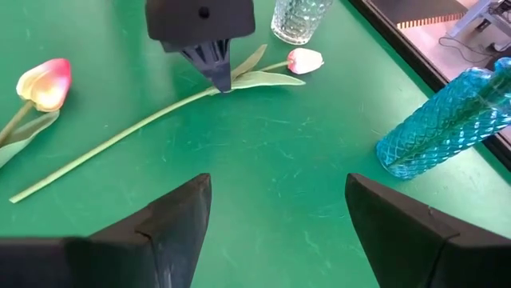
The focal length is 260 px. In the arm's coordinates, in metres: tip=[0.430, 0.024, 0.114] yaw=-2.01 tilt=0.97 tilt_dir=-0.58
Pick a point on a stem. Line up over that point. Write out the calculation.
Stem: at (24, 110)
Going straight down, the gripper lands at: (236, 246)
Offset right in the picture ~ -0.176 m
Offset up in the picture ~ 0.086 m
Picture right, in the arm's axes = (cos(yaw), sin(yaw)) = (cos(-2.01), sin(-2.01)) = (-0.425, -0.905)
Picture up, in the arm's axes = (-sin(yaw), cos(yaw)) = (0.905, -0.425)
Move = offset right * picture right + offset up * picture up = -0.176 * (-0.425, -0.905) + 0.086 * (0.905, -0.425) = (0.153, 0.123) m
Target = tip + move = (0.430, 0.024) + (0.153, 0.123) = (0.583, 0.147) m
Distance to move = sqrt(0.153**2 + 0.123**2) = 0.196 m
Already lined up (within 0.02 m)? 0.196 >= 0.02, so no
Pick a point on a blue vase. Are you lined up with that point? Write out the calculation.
Blue vase: at (465, 113)
Going straight down, the gripper lands at: (236, 246)
Offset right in the picture ~ 0.172 m
Offset up in the picture ~ 0.092 m
Picture right, in the arm's axes = (cos(yaw), sin(yaw)) = (cos(-2.01), sin(-2.01)) = (-0.425, -0.905)
Picture up, in the arm's axes = (-sin(yaw), cos(yaw)) = (0.905, -0.425)
Move = offset right * picture right + offset up * picture up = 0.172 * (-0.425, -0.905) + 0.092 * (0.905, -0.425) = (0.010, -0.195) m
Target = tip + move = (0.430, 0.024) + (0.010, -0.195) = (0.440, -0.171) m
Distance to move = sqrt(0.010**2 + (-0.195)**2) = 0.195 m
Lined up (within 0.02 m)? 0.195 >= 0.02, so no
